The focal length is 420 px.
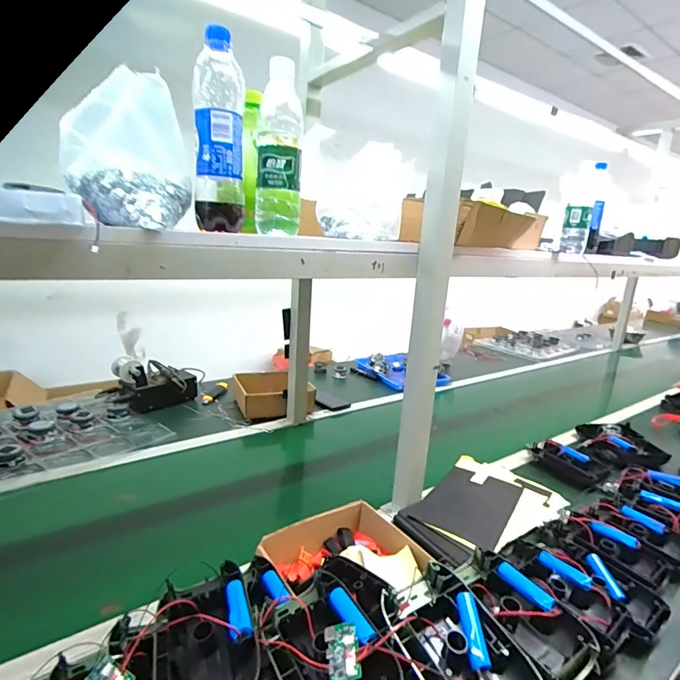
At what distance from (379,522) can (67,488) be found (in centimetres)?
61.9

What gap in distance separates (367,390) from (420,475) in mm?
773

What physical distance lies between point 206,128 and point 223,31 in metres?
0.11

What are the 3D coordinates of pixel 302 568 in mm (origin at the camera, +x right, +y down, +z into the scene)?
(-56, 337, 625)

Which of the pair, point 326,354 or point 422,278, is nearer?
point 422,278

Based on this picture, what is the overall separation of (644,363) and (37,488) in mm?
2678

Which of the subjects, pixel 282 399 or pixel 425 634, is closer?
pixel 425 634

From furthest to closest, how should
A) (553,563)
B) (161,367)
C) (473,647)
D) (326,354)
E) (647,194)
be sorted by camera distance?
(326,354)
(647,194)
(161,367)
(553,563)
(473,647)

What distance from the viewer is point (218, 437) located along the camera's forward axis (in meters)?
1.07

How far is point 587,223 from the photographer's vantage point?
42.48 inches

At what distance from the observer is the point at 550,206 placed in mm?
1241

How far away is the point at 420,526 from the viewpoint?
76.2 cm

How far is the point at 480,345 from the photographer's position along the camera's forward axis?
6.942 ft

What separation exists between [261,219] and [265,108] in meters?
0.14

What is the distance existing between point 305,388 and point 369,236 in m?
0.57

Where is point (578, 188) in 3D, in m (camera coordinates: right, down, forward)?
(0.621, -0.395, 1.100)

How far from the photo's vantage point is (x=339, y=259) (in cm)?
62.9

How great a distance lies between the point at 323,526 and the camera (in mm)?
676

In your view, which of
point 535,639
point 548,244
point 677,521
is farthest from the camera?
point 548,244

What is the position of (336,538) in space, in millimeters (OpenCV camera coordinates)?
(-6, 322, 685)

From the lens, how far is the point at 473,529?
746mm

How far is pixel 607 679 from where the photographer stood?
0.52m

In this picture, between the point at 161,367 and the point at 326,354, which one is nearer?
the point at 161,367
